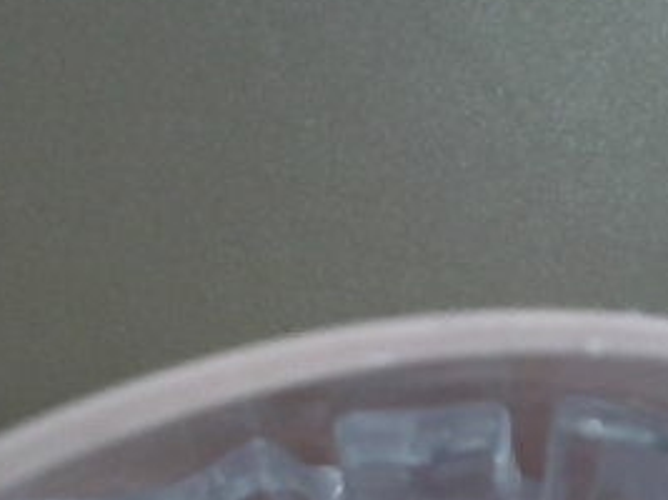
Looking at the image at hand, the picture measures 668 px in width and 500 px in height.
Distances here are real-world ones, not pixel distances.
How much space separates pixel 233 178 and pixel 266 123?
0.01m

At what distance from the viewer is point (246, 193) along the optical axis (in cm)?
18.8

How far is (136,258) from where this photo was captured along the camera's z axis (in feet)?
0.60

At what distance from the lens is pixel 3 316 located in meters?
0.18

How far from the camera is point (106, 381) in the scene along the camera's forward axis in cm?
18.3

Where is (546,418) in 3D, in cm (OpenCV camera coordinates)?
(3.3, 2.6, 17.8)

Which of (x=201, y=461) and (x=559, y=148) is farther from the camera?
(x=559, y=148)

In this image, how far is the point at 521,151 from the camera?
0.649 feet

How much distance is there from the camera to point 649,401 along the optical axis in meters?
0.20

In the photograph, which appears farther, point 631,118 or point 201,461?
point 631,118

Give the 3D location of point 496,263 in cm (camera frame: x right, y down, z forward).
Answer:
(2.8, 0.2, 19.6)

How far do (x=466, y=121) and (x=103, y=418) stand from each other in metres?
0.08

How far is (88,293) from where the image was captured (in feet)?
0.60

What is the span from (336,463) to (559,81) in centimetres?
8.2

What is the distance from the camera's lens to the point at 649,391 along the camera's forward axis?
0.654 ft

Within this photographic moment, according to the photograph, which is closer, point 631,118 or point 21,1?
point 21,1

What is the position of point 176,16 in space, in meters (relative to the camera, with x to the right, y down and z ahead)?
(-0.024, -0.036, 0.186)

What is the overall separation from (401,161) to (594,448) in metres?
0.06

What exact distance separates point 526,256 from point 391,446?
55 millimetres

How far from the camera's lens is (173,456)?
17.8 cm
